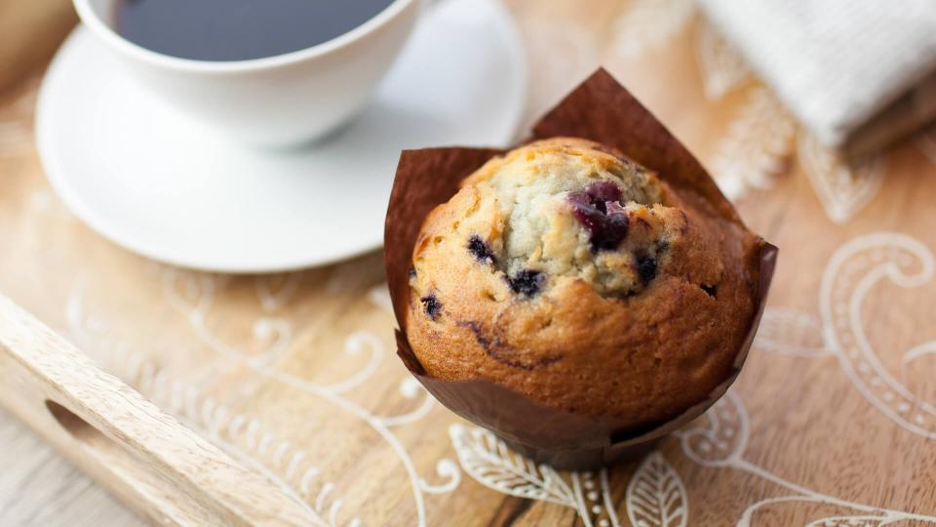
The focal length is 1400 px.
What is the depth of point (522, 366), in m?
0.283
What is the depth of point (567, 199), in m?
0.286
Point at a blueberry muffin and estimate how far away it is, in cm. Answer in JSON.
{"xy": [581, 284], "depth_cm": 27.9}
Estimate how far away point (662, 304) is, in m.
0.283
